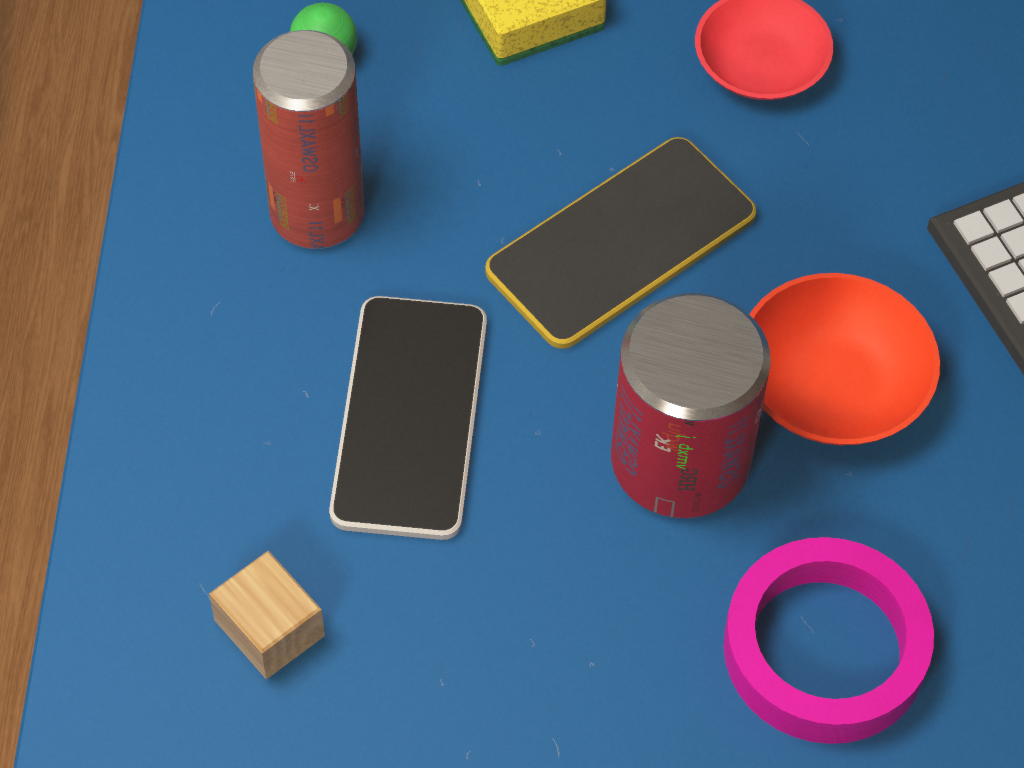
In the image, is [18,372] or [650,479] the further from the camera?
[18,372]

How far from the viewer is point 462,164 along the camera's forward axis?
1.411m

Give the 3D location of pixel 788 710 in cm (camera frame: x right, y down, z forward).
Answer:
(13.6, 16.0, 121.4)

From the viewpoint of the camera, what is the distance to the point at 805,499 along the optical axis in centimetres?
130.2

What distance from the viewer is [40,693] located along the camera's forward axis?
1.239 metres

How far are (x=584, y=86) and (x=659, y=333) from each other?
10.43 inches

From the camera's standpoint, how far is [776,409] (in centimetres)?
131.5

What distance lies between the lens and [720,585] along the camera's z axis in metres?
1.275

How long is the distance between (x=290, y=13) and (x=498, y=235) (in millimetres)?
201

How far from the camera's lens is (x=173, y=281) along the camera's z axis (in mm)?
1367

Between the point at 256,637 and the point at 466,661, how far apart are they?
10.9 cm

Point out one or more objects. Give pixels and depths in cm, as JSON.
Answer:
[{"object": "can", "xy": [310, 138], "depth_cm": 128.7}]

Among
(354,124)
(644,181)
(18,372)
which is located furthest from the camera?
(18,372)

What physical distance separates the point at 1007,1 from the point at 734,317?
36.7cm

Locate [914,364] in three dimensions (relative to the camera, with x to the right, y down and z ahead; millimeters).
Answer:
(216, -10, 1328)

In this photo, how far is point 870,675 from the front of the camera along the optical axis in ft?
4.102

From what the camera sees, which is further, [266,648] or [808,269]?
[808,269]

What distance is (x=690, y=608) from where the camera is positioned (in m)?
1.268
